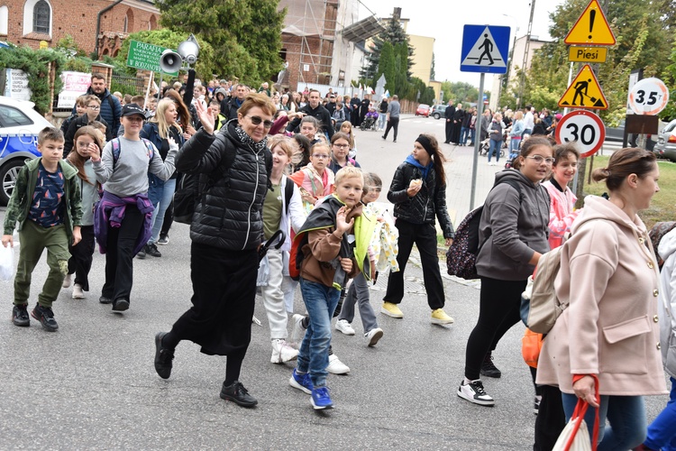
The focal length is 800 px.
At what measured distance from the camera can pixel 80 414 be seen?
493 centimetres

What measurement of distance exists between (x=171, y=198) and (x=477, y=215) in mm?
5384

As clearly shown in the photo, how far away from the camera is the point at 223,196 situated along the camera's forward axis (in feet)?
17.1

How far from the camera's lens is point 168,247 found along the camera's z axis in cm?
1074

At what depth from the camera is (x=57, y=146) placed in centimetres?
660

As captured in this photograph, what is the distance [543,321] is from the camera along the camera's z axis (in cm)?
393

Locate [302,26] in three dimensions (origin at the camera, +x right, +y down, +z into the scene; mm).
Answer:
(-2705, -15098, 61125)

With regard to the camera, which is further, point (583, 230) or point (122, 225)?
point (122, 225)

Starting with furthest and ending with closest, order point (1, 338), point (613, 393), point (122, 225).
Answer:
point (122, 225), point (1, 338), point (613, 393)

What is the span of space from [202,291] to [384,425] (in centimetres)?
147

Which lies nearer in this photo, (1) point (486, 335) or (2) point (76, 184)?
(1) point (486, 335)

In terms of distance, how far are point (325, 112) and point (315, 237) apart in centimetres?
949

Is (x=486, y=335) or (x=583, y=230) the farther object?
(x=486, y=335)

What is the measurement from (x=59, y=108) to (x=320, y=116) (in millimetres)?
10711

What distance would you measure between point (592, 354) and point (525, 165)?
7.85ft

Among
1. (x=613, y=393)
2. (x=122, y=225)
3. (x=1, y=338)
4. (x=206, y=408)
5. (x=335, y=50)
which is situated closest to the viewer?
(x=613, y=393)

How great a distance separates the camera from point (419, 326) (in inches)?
316

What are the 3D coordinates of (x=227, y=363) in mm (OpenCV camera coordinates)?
(-743, 926, 5418)

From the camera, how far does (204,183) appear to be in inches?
205

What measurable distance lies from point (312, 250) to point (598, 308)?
234 centimetres

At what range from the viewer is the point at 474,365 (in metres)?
5.78

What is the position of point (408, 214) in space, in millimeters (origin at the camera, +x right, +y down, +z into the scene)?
(689, -110, 7840)

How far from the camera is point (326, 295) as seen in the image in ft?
18.7
